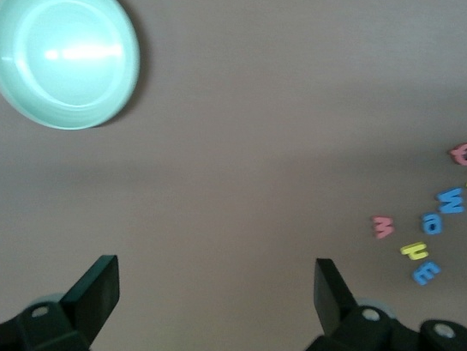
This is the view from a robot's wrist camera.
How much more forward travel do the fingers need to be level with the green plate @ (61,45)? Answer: Approximately 0.300 m.
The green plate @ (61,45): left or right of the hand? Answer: I'm going with left.
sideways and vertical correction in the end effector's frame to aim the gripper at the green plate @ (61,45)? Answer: The gripper should go 0.231 m left and 0.176 m up.
